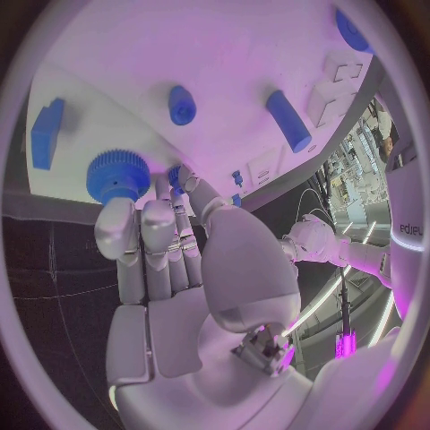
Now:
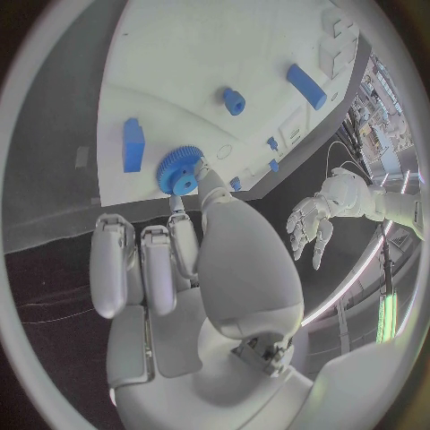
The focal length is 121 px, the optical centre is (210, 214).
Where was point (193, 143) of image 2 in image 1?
[133, 150]
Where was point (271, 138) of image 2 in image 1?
[237, 172]
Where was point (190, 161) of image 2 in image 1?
[126, 171]
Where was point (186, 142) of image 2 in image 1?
[125, 147]
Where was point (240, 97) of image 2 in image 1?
[191, 101]
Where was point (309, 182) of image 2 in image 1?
[270, 222]
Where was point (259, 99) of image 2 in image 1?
[225, 119]
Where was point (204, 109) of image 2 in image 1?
[144, 110]
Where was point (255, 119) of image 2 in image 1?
[217, 143]
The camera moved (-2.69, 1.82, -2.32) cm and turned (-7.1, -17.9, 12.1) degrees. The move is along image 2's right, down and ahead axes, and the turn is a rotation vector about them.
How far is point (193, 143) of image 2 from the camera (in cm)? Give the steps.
In image 1: (133, 150)
Lens distortion: too large to triangulate
Depth ≈ 11.9 cm
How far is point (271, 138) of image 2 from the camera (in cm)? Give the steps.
In image 1: (237, 172)
Lens distortion: too large to triangulate
Depth ≈ 18.2 cm
